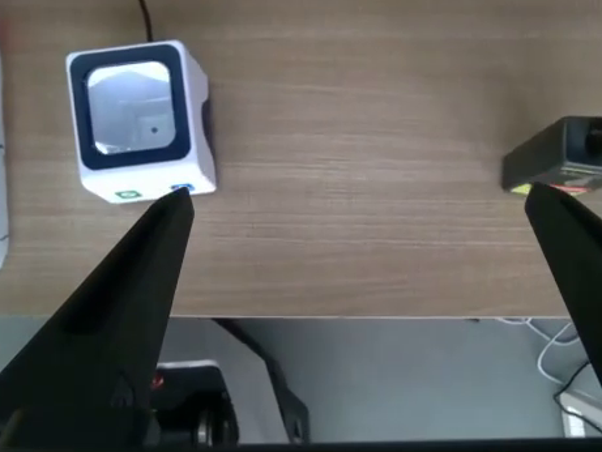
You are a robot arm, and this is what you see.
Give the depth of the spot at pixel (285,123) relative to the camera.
39.6 centimetres

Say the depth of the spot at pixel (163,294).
10.5 centimetres

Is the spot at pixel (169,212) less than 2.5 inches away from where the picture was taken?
No

